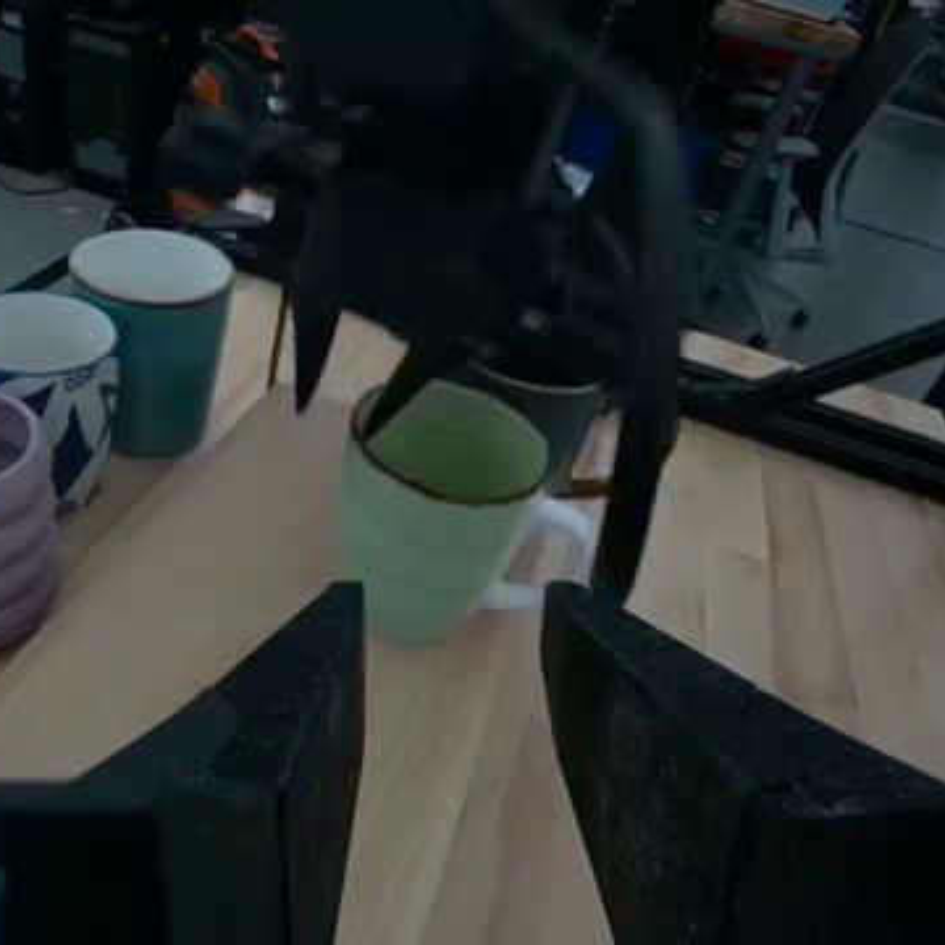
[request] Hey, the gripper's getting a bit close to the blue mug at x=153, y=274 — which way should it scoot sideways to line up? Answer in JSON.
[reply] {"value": "left"}
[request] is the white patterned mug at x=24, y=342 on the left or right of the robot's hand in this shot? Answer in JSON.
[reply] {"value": "left"}
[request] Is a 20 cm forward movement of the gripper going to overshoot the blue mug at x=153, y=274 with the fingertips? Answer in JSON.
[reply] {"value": false}
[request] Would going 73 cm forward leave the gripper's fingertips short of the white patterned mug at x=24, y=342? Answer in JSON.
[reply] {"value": false}
